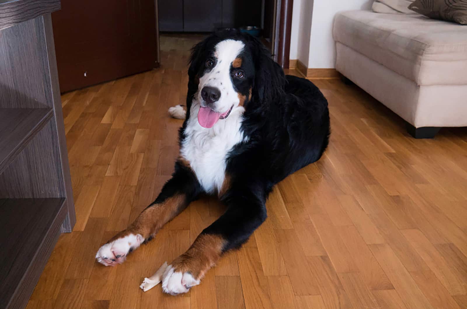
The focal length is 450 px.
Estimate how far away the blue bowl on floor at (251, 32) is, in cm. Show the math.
Opposite edges: (240, 27), (260, 35)
True size ≈ 27.8 cm
Size in the image = sqrt((260 - 240)^2 + (35 - 27)^2) = 22 px
Distance = focal length * true size / size in the image = 450 * 27.8 / 22 = 568.6 cm
